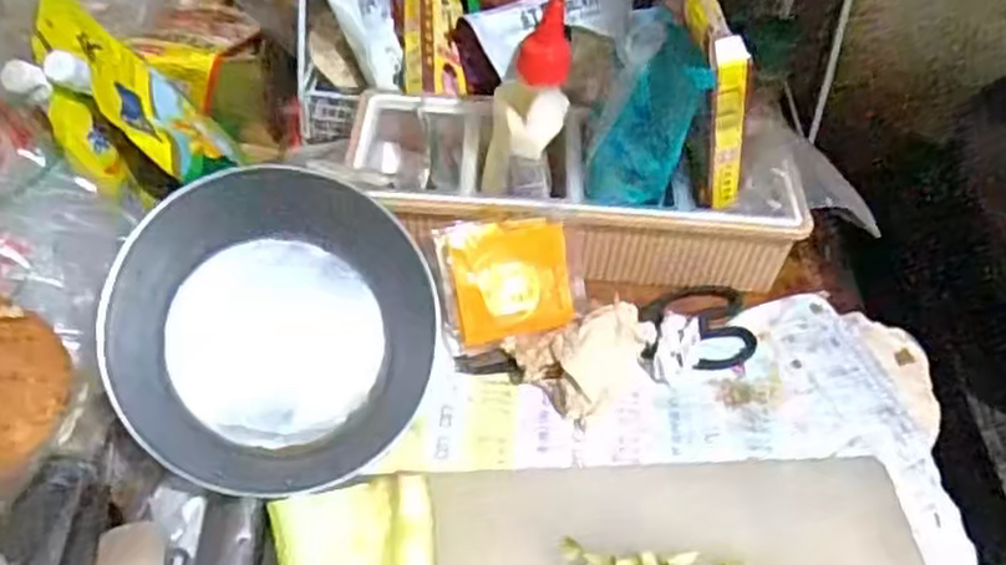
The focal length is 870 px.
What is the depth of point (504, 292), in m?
0.561
